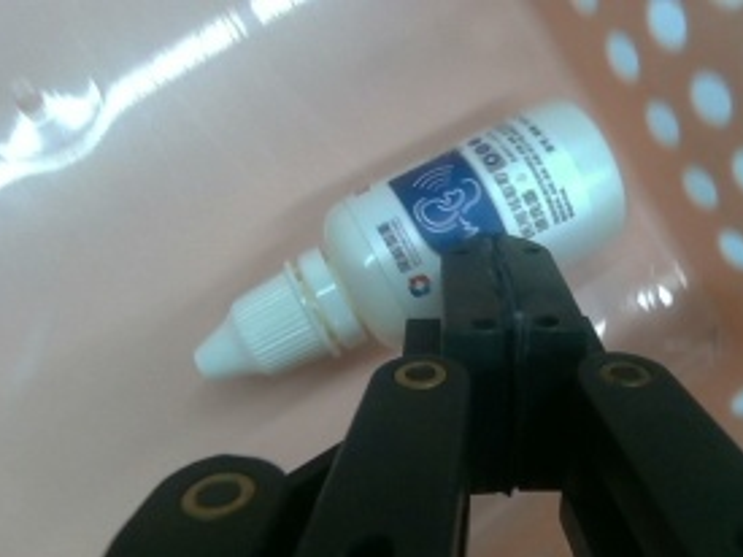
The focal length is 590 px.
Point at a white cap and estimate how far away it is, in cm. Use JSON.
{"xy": [290, 325], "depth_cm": 11.4}
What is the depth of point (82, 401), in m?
0.12
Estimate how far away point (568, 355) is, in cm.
7.7
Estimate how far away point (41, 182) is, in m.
0.12
